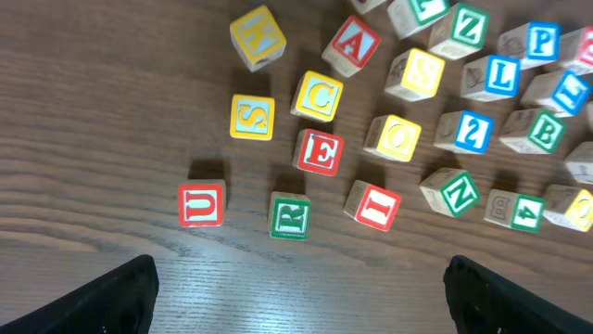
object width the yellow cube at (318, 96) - 32mm
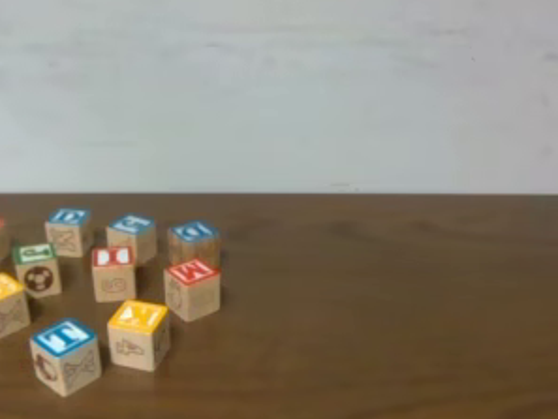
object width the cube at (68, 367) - 43mm
